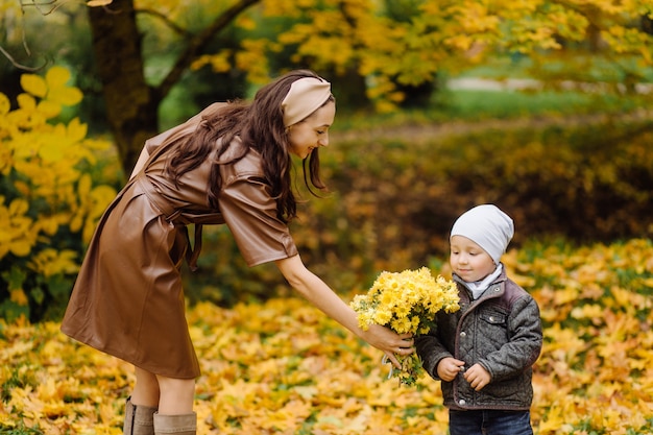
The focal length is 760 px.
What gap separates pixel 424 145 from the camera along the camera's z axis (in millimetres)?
10203

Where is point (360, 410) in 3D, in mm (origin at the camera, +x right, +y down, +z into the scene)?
(176, 1003, 3939)

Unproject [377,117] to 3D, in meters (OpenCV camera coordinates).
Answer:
(0.85, -1.68, 12.70)

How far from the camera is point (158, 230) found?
2678mm

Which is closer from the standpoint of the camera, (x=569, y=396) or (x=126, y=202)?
(x=126, y=202)

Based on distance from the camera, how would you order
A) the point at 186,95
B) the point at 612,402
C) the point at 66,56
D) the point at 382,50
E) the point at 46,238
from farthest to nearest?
1. the point at 186,95
2. the point at 66,56
3. the point at 382,50
4. the point at 46,238
5. the point at 612,402

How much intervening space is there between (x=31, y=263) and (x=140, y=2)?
8.21 ft

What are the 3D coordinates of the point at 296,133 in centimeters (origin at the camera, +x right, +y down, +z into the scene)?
(-10, -30, 267)

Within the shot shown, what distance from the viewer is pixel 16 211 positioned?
4.73 m

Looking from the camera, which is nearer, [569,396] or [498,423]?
[498,423]

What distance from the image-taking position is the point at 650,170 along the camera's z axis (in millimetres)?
8531

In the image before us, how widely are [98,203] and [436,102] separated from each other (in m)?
10.1

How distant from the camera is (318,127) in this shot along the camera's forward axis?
8.71ft

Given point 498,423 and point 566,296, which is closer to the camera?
point 498,423

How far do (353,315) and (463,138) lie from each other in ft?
26.2

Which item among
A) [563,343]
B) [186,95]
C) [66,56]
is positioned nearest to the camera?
[563,343]

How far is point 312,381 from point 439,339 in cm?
173

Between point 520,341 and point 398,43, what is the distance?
14.4 ft

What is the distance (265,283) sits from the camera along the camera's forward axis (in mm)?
7340

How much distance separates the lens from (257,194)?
2.55 m

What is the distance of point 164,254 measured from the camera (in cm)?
270

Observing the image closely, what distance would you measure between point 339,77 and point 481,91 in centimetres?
448

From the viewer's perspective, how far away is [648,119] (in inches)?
375
